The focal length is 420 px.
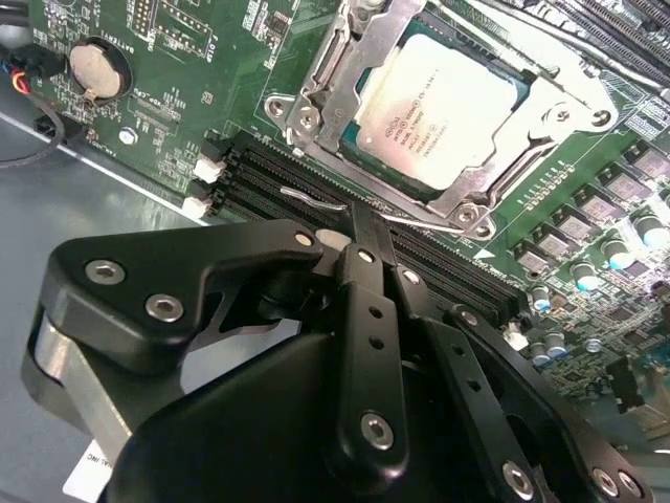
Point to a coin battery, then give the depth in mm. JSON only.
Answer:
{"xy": [98, 67], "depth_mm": 153}

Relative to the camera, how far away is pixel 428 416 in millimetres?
83

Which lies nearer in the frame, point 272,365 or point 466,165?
point 272,365

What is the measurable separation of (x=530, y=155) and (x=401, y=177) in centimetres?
4.4

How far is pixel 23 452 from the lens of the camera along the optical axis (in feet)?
0.359

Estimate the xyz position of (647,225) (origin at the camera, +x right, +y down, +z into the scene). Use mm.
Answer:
(112, -8, 147)

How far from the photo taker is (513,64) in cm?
12.4

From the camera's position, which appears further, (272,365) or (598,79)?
(598,79)

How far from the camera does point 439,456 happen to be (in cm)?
7.4

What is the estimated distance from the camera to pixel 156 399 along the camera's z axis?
0.226ft

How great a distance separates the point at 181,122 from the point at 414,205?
100 mm

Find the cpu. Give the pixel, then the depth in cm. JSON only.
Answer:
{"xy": [436, 104], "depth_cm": 13.3}

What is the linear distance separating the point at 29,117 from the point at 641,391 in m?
0.293

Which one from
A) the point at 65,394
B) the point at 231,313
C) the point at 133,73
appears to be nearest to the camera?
the point at 65,394

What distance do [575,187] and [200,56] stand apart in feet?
0.472

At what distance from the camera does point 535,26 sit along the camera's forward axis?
12.0 centimetres

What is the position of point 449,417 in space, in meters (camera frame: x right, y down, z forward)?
(0.022, 0.033, 0.080)

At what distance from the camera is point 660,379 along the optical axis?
190 millimetres

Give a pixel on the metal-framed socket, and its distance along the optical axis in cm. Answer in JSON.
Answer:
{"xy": [313, 100], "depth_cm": 14.5}

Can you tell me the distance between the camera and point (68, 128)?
7.08 inches
